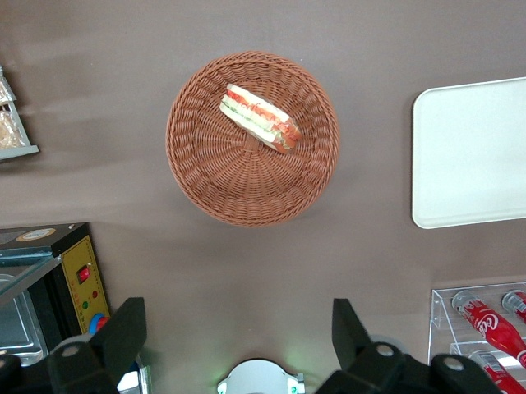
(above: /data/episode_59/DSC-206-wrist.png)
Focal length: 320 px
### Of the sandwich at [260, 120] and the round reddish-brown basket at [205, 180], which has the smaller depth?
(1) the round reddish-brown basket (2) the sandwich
(2) the sandwich

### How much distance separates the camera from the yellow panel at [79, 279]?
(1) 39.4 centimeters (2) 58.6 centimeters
(2) 58.6 centimeters

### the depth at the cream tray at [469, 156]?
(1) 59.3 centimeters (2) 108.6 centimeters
(1) 59.3 centimeters

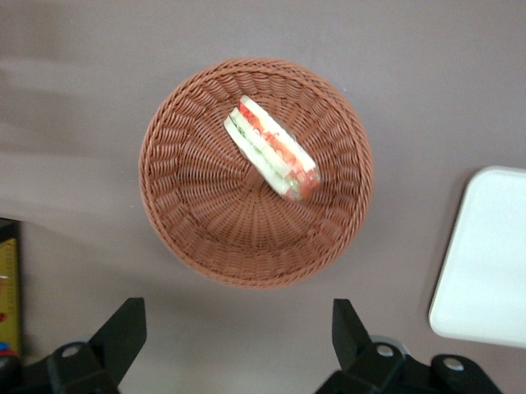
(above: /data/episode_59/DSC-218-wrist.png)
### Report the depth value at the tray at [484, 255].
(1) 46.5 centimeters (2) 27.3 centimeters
(1) 46.5 centimeters

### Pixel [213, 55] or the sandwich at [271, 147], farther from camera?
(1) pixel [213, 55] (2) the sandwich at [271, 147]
(1) pixel [213, 55]

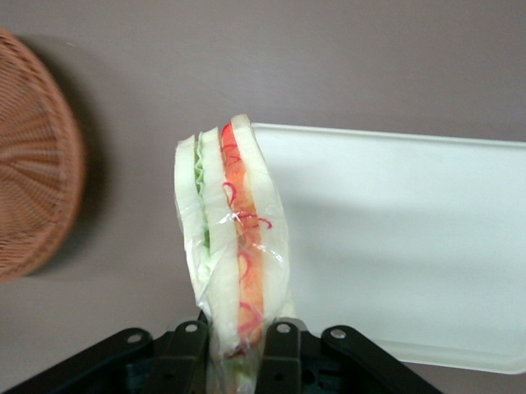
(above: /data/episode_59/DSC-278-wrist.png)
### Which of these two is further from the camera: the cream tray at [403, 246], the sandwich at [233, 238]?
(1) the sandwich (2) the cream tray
(2) the cream tray

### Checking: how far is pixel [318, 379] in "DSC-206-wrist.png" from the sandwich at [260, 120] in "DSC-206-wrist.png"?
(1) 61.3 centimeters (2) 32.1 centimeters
(1) 61.3 centimeters

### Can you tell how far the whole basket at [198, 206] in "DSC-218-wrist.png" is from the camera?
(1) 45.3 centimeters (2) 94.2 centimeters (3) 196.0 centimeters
(1) 45.3 centimeters

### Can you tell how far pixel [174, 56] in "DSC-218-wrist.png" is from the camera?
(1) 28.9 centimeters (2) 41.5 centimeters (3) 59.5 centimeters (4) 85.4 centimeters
(2) 41.5 centimeters

